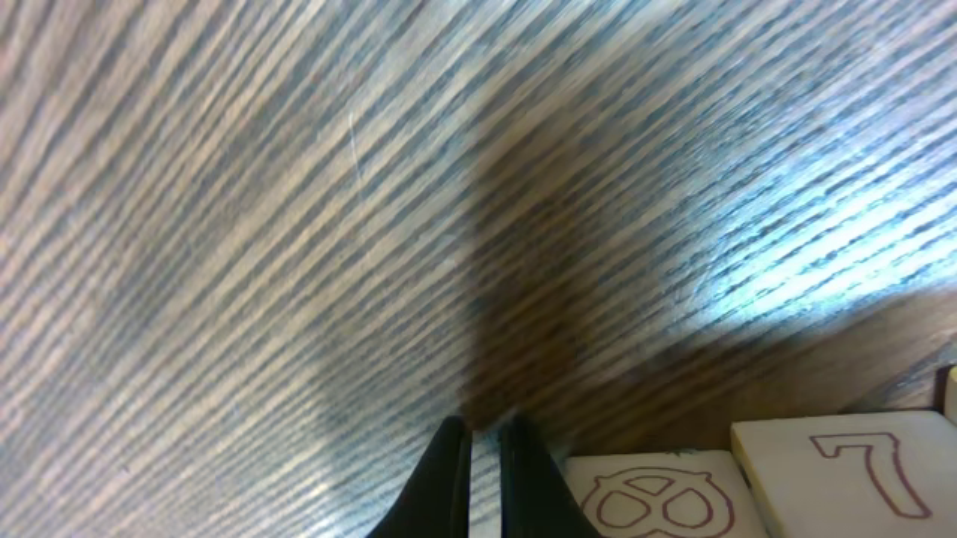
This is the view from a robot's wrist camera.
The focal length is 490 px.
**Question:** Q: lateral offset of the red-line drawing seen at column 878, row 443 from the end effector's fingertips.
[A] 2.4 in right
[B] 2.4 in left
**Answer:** [A] 2.4 in right

